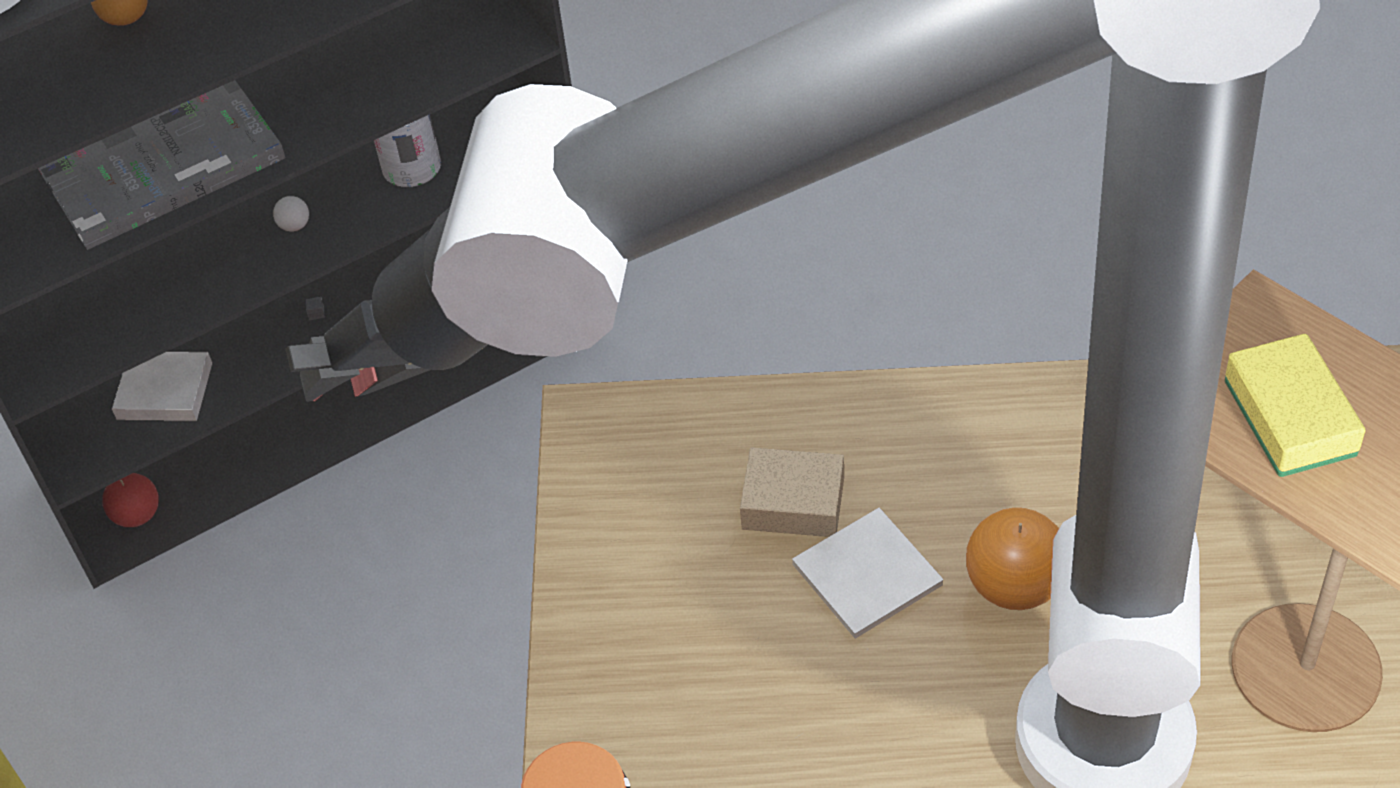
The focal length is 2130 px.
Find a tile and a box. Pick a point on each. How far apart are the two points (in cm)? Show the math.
Tile: at (867, 572), depth ≈ 170.2 cm
Box: at (792, 492), depth ≈ 172.7 cm
Difference across the image ≈ 8.6 cm
Depth difference = 172.7 - 170.2 = 2.5 cm
Total distance = sqrt(difference across the image^2 + depth difference^2) = sqrt(8.6^2 + 2.5^2) = 9.0 cm
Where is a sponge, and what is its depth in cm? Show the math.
Position in the image: (1294, 405)
Edge pixels: (1260, 345), (1328, 464)
Size in the image = sqrt((1328 - 1260)^2 + (464 - 345)^2) = 137 px
Real size ≈ 9.3 cm
Depth = focal length * real size / size in the image = 2130 * 9.3 / 137 = 144.6 cm
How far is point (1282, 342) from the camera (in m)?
1.430
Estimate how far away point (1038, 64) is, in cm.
101.3
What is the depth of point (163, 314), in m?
2.541
